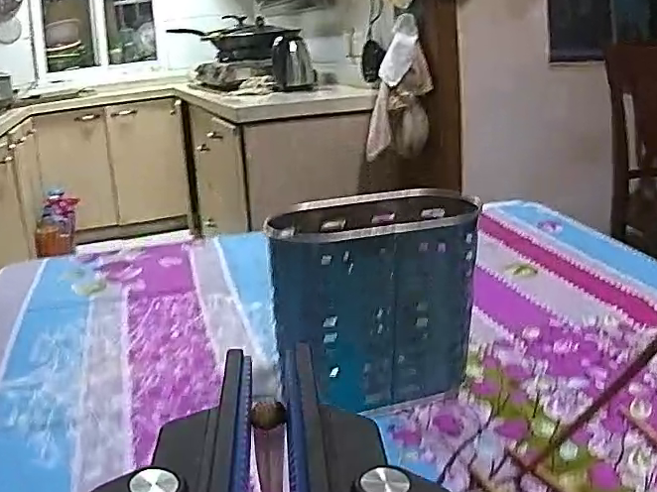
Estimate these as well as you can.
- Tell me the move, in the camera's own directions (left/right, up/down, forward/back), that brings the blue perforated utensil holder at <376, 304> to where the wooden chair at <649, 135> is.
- right 129.3 cm, then up 31.3 cm, then forward 145.6 cm
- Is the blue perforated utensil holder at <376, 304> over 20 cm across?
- nope
